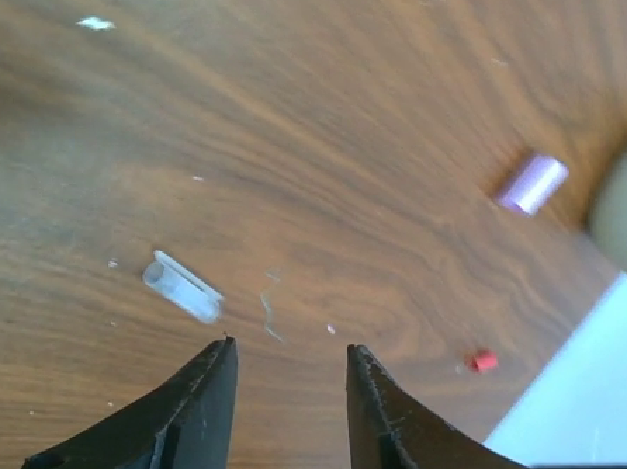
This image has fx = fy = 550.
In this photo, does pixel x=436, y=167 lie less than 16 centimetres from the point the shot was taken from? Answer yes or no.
no

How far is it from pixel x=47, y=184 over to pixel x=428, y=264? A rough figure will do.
about 24 centimetres

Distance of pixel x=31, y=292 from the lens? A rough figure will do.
about 20 centimetres

